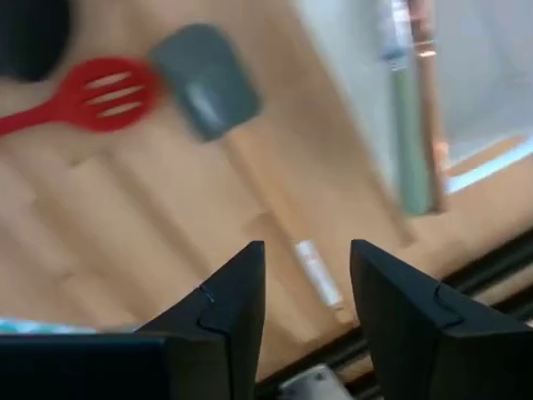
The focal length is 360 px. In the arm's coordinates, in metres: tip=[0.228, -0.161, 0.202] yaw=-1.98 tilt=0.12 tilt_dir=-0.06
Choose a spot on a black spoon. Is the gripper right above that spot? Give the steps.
Black spoon: at (27, 22)
Going straight down, the gripper lands at: (303, 159)
Offset right in the image ≈ -0.204 m
Offset up in the image ≈ 0.106 m
Image right, in the arm's axes = (cos(yaw), sin(yaw)) = (cos(-1.98), sin(-1.98)) = (-0.398, -0.917)
Image up, in the arm's axes = (-sin(yaw), cos(yaw)) = (0.917, -0.398)
Move = offset right · image right + offset up · image up = -0.204 · (-0.398, -0.917) + 0.106 · (0.917, -0.398) = (0.178, 0.145) m
New position = tip + move = (0.228, -0.161) + (0.178, 0.145) = (0.406, -0.016) m
Length of the move = √(0.178² + 0.145²) = 0.230 m
Lined up (within 0.02 m)? 0.230 ≥ 0.02, so no
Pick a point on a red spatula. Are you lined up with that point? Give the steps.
Red spatula: at (100, 103)
Going straight down, the gripper lands at: (303, 159)
Offset right in the image ≈ -0.165 m
Offset up in the image ≈ 0.047 m
Image right, in the arm's axes = (cos(yaw), sin(yaw)) = (cos(-1.98), sin(-1.98)) = (-0.398, -0.917)
Image up, in the arm's axes = (-sin(yaw), cos(yaw)) = (0.917, -0.398)
Move = offset right · image right + offset up · image up = -0.165 · (-0.398, -0.917) + 0.047 · (0.917, -0.398) = (0.109, 0.133) m
New position = tip + move = (0.228, -0.161) + (0.109, 0.133) = (0.337, -0.028) m
Length of the move = √(0.109² + 0.133²) = 0.172 m
Lined up (within 0.02 m)? 0.172 ≥ 0.02, so no
